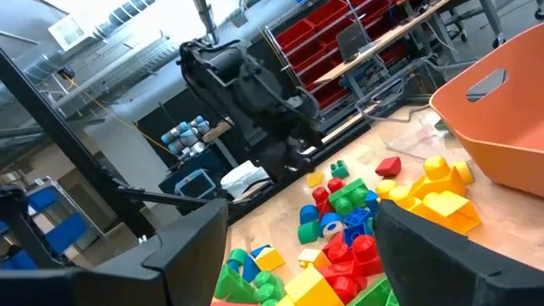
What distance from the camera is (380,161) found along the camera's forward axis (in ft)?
1.918

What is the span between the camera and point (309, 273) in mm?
303

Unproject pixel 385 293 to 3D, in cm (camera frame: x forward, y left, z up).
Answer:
(27.5, -10.4, -13.0)

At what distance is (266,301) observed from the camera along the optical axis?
1.176 feet

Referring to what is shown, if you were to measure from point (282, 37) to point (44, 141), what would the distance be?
3489mm

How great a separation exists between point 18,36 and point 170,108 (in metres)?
1.783

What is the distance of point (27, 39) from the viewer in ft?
11.149

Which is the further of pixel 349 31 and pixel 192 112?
pixel 192 112

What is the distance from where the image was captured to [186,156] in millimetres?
3034

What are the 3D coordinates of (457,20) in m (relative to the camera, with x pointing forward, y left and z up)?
(3.422, -2.112, 1.515)

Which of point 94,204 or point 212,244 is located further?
point 94,204

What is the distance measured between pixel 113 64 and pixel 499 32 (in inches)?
173.84

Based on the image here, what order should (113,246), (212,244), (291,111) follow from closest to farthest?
(212,244) < (291,111) < (113,246)

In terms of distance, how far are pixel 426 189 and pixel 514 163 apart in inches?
4.25

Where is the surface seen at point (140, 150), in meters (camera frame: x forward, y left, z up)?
(4.519, 1.951, 0.041)

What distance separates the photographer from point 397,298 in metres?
0.088

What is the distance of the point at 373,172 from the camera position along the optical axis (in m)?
0.565

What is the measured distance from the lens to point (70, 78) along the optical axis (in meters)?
3.778

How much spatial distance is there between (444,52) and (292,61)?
1.741m

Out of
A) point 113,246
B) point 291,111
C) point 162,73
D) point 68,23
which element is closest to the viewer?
point 291,111

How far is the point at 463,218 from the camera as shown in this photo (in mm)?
317

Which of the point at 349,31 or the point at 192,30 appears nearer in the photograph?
the point at 349,31

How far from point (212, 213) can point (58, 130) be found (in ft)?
2.520
